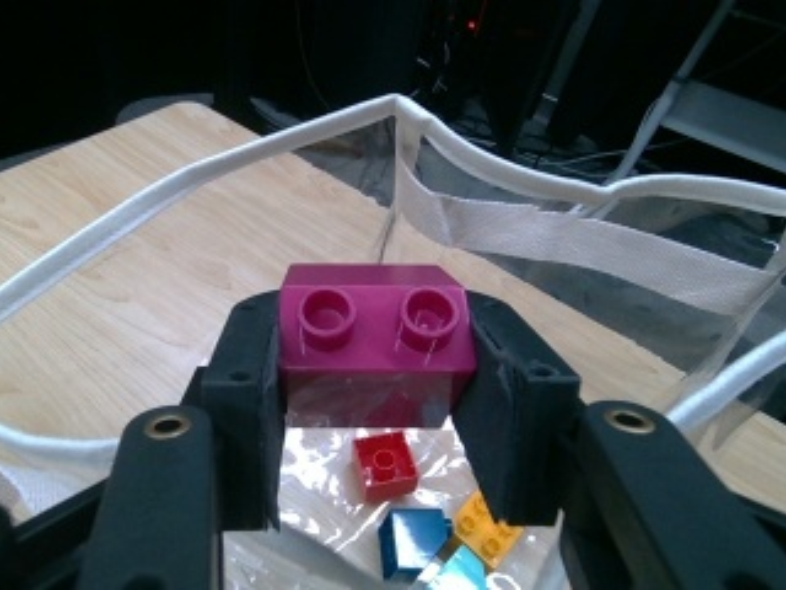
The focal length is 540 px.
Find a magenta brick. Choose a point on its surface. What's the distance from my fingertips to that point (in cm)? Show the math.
Where the fingertips would meet: pixel (365, 326), depth ≈ 11.2 cm
Magenta brick: pixel (377, 360), depth ≈ 8.6 cm
Ahead = object depth − fingertip depth = 8.6 − 11.2 = -2.6 cm
Right of the fingertips ≈ 0.0 cm
Down from the fingertips ≈ 0.4 cm
Distance = √(ahead² + right² + down²) = √((-2.6)² + 0.0² + 0.4²) = 2.6 cm
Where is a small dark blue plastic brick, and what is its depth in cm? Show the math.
Position in the image: (416, 527)
Opposite edges: (381, 545), (440, 545)
Size in the image = 440 − 381 = 59 px
Actual size ≈ 3.1 cm
Depth = focal length × actual size / size in the image = 540 × 3.1 / 59 = 28.4 cm
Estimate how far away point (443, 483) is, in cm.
32.4
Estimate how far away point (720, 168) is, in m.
1.75
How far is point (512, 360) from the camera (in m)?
0.08
